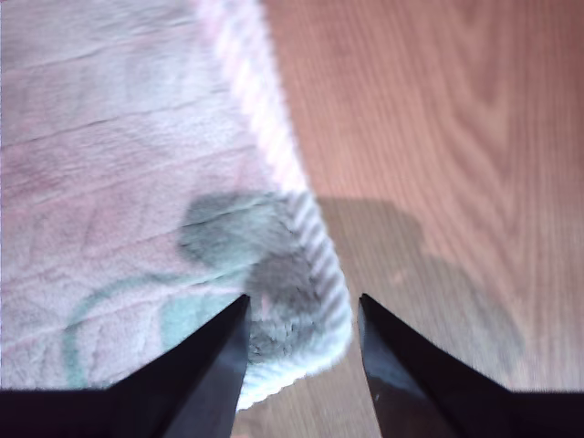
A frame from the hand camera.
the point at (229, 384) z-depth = 10.5 cm
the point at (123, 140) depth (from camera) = 14.6 cm
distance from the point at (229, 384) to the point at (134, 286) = 6.8 cm
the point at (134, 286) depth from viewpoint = 15.5 cm
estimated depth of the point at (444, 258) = 18.6 cm
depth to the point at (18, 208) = 14.2 cm
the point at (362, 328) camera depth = 12.3 cm
